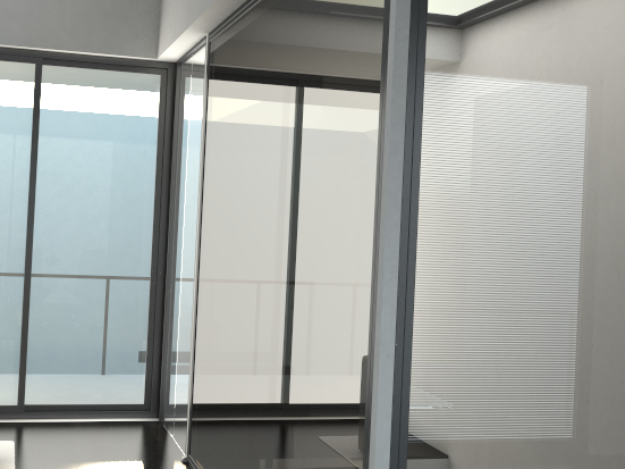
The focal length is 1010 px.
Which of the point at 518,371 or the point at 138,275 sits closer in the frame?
the point at 518,371

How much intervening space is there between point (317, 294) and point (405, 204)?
80 centimetres

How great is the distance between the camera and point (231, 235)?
5.40m

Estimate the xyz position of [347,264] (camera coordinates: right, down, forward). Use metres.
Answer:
(0.12, 0.10, 3.54)

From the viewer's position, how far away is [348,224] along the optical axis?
3547mm

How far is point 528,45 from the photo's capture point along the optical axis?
10.9 ft

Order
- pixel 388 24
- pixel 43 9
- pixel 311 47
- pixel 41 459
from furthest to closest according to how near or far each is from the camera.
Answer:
1. pixel 43 9
2. pixel 41 459
3. pixel 311 47
4. pixel 388 24

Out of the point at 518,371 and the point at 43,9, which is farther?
the point at 43,9

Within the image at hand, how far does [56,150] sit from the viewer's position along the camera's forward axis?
292 inches

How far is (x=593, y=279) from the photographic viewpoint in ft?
11.2

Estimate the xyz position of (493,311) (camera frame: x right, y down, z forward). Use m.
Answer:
(0.59, 0.25, 3.30)

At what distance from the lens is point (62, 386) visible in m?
7.48

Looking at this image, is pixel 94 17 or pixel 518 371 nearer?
pixel 518 371

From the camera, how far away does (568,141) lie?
11.1ft

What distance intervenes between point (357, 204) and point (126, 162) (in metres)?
4.41

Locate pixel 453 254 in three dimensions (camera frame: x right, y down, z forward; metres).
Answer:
(0.45, 0.07, 3.26)

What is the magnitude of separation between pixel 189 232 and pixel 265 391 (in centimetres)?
235

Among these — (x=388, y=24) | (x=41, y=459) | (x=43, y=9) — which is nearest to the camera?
(x=388, y=24)

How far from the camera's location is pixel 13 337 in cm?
734

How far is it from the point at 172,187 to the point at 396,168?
453 cm

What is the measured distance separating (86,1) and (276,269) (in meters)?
3.71

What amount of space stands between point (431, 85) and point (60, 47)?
15.4 feet

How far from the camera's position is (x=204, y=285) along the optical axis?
608cm
